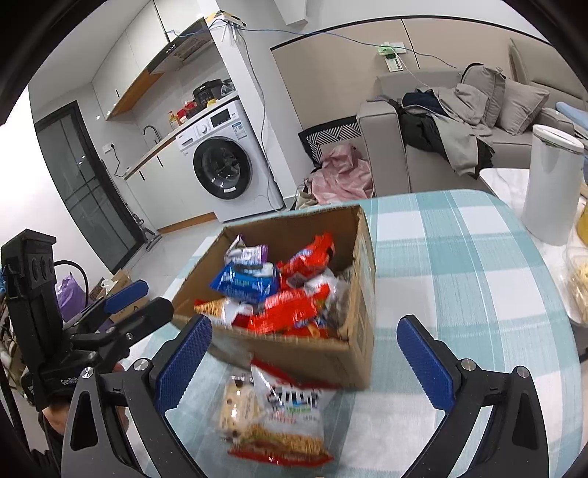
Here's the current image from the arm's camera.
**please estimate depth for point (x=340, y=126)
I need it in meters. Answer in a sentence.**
The camera is 2.01 m from point (x=340, y=126).

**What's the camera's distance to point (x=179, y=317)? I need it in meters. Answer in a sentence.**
It's 0.20 m away.

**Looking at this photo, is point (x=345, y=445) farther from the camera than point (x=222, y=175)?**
nope

